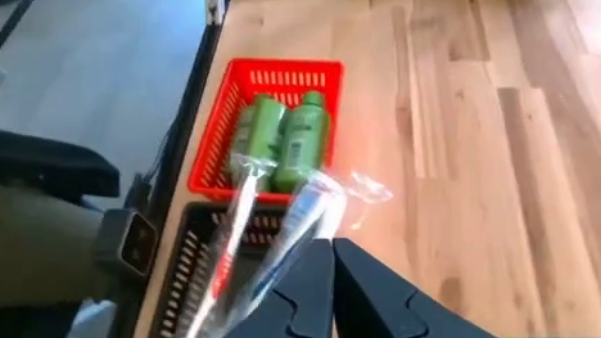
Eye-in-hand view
distance camera to pixel column 143, row 264: 33.8 cm
farther one between pixel column 469, row 255 and pixel column 543, row 13: pixel column 543, row 13
depth reading for pixel column 344, row 192: 29.5 cm
pixel column 17, row 222 distance from lens: 56.5 cm
sensor-to-pixel column 204, row 153 distance: 35.6 cm
